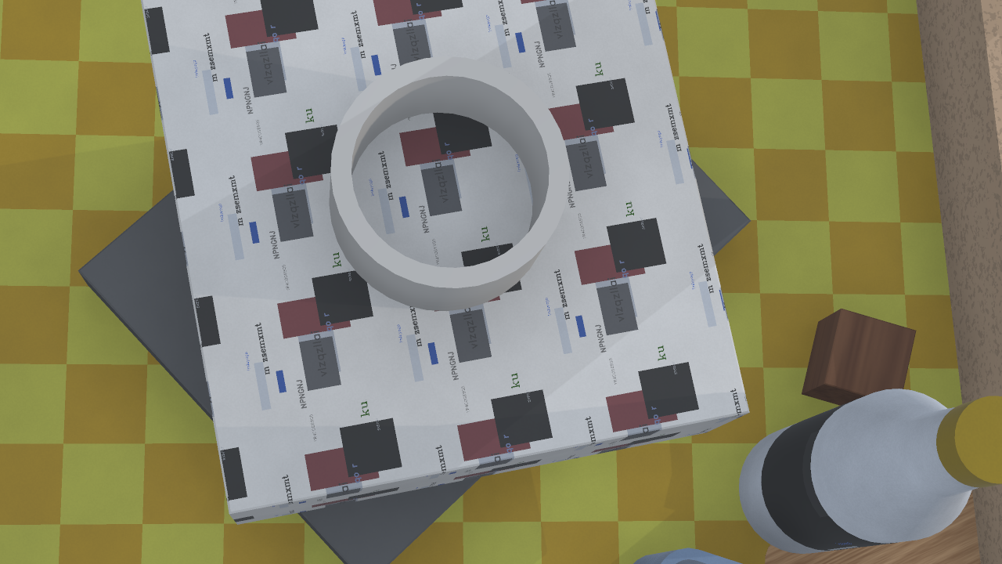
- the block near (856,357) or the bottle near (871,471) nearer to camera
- the bottle
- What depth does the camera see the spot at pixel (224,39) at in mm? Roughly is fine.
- 682 millimetres
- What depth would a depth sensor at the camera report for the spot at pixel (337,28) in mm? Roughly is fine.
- 688 millimetres
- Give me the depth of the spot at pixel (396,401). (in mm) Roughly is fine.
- 660 millimetres
